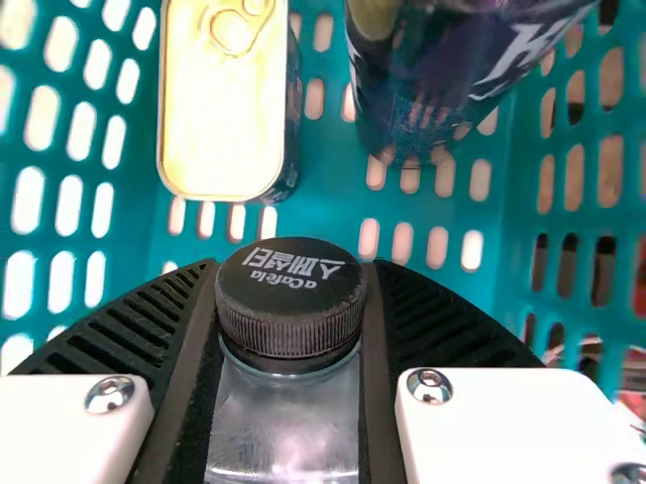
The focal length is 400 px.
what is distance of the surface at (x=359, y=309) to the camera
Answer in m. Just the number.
0.099
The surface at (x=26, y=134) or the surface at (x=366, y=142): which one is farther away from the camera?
surface at (x=366, y=142)
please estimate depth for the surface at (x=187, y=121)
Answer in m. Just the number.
0.169
